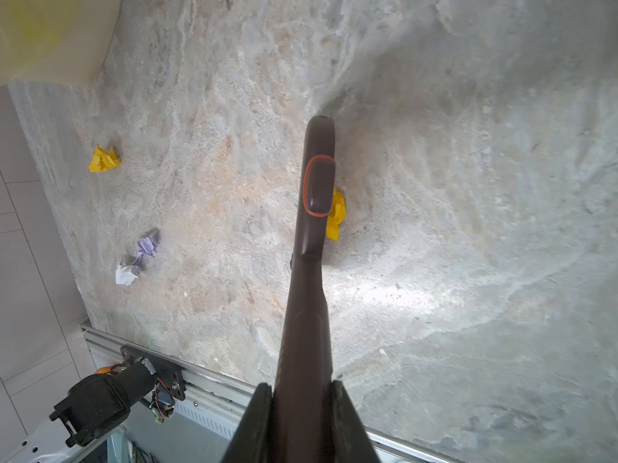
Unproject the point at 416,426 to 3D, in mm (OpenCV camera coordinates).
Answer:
(113, 192, 266)

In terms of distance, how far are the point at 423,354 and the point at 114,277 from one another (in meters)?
0.563

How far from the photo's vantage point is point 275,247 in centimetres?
29.8

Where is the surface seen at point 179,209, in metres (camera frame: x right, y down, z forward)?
(-0.183, -0.028, 0.358)

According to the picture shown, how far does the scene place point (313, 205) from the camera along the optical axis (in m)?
0.153

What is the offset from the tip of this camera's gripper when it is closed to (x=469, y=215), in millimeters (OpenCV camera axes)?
(129, -67, 118)

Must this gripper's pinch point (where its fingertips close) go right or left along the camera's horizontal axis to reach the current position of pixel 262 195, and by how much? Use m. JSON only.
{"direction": "left", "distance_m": 0.047}

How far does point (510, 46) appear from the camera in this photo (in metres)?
0.181

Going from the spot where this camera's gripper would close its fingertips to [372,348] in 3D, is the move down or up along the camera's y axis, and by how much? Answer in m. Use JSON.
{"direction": "down", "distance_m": 0.059}

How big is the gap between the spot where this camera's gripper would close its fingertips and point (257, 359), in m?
0.297

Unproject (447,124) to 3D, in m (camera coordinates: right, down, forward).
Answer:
(0.101, -0.072, 0.203)

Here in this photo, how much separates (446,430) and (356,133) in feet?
0.917

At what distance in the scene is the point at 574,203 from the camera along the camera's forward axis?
0.182m

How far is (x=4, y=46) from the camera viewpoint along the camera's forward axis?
251mm

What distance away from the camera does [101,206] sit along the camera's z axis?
1.487 ft

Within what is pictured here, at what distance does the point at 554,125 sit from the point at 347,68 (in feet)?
0.477

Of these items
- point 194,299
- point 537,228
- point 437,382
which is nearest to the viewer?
point 537,228

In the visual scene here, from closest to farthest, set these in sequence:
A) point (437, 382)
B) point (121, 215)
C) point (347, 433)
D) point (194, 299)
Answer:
point (347, 433) < point (437, 382) < point (194, 299) < point (121, 215)

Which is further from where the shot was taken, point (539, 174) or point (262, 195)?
point (262, 195)

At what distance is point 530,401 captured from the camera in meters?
0.216

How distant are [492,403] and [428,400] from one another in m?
0.052

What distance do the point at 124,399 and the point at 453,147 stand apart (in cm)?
59.1

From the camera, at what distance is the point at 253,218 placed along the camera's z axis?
303 mm

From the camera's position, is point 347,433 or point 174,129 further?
point 174,129

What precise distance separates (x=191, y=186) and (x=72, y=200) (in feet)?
1.187

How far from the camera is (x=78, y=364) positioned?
0.647 metres

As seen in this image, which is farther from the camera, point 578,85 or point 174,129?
point 174,129
